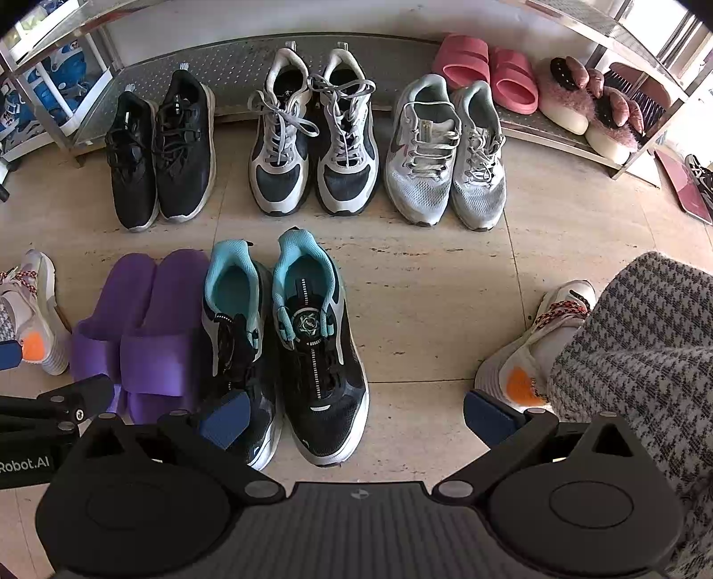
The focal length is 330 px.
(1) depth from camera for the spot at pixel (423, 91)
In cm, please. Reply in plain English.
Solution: Along the camera's viewing axis, the spot at pixel (423, 91) is 39.8 centimetres out.
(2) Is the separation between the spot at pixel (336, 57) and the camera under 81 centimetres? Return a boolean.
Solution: True
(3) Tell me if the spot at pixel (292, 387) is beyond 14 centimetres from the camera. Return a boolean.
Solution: True
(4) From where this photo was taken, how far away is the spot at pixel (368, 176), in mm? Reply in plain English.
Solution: The spot at pixel (368, 176) has a depth from the camera of 430 millimetres.
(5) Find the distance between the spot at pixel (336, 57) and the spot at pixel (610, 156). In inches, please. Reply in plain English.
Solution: The vector from the spot at pixel (336, 57) to the spot at pixel (610, 156) has a length of 22.2 inches.
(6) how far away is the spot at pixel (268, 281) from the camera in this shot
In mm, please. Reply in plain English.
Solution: Relative to the camera, the spot at pixel (268, 281) sits at a depth of 347 millimetres.
